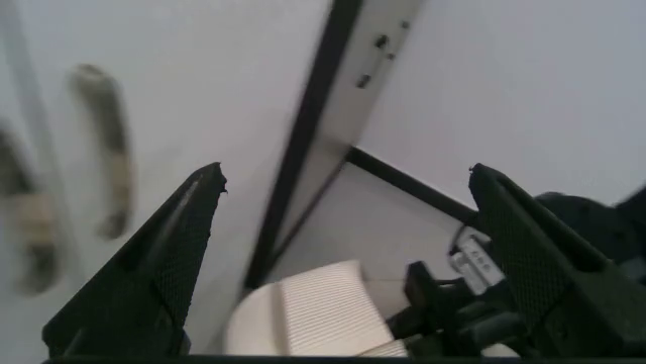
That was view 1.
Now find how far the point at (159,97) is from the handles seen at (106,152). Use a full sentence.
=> The Euclidean distance from the handles seen at (106,152) to the point at (159,97) measures 5.3 cm.
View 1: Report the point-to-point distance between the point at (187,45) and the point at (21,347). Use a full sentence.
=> Taking depth into account, the point at (187,45) and the point at (21,347) are 21.2 cm apart.
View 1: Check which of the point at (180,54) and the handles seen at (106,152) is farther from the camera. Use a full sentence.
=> Between the point at (180,54) and the handles seen at (106,152), the one lying at greater depth is the point at (180,54).
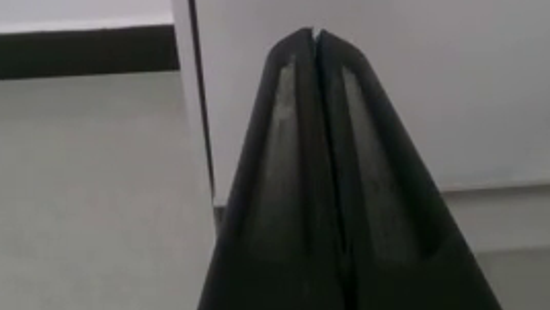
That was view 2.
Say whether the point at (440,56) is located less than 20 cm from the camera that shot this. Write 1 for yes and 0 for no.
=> 0
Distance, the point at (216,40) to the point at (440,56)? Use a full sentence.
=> The vector from the point at (216,40) to the point at (440,56) has a length of 14.8 cm.
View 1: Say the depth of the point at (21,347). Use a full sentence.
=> Seen from the camera, the point at (21,347) lies at a depth of 18.3 cm.
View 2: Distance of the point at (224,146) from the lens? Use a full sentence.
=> The estimated depth of the point at (224,146) from the camera is 48.5 cm.
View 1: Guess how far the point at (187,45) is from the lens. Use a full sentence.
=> The distance between the camera and the point at (187,45) comes out to 23.8 cm.
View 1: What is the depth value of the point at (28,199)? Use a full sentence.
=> In camera coordinates, the point at (28,199) has a depth of 15.5 cm.
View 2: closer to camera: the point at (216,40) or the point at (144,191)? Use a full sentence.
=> Weighing the point at (216,40) against the point at (144,191) for camera distance, the nearer is the point at (216,40).
